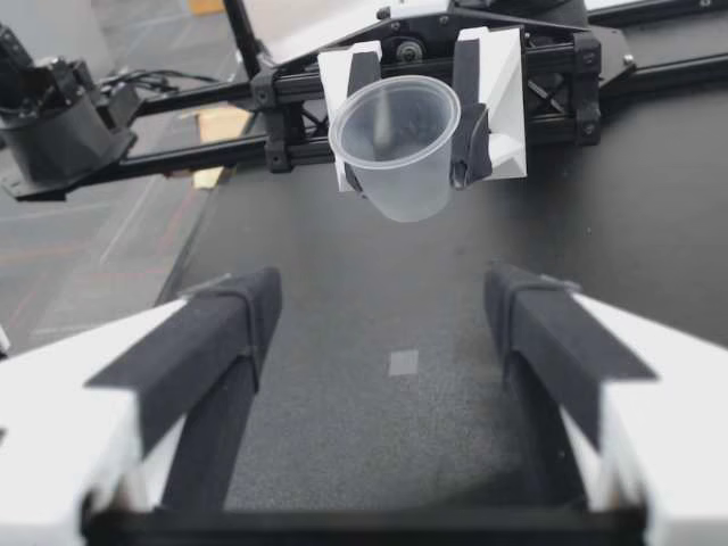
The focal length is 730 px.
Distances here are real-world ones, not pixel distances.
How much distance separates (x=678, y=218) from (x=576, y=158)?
4.77 inches

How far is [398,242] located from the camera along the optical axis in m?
0.570

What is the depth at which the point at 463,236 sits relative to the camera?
558mm

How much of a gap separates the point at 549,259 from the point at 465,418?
152 mm

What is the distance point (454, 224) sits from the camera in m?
0.572

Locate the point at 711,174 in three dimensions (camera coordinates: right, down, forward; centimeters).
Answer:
(26.4, -8.2, 54.4)

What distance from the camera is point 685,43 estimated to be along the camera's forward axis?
732mm

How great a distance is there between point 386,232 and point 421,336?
0.133 metres

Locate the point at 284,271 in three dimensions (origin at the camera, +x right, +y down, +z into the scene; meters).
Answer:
(-0.060, -0.010, 0.577)

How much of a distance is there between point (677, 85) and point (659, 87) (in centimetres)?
1.6

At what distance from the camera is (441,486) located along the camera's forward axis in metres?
0.382

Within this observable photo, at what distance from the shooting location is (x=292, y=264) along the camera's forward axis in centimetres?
58.2

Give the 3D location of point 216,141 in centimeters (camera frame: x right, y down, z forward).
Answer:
(-15.1, -14.9, 76.3)

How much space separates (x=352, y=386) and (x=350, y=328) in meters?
0.056

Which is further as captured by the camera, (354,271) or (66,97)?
(66,97)

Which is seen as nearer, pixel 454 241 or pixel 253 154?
pixel 454 241

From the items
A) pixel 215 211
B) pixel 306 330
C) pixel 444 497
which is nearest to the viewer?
pixel 444 497

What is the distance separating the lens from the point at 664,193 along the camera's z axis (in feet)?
1.769

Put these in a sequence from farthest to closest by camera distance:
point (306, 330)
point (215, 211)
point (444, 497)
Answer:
point (215, 211) > point (306, 330) > point (444, 497)

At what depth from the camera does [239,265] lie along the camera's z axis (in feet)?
1.967

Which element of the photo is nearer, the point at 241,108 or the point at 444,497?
the point at 444,497

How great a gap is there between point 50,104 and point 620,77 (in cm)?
56.0

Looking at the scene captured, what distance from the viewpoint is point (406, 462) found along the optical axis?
0.400 m
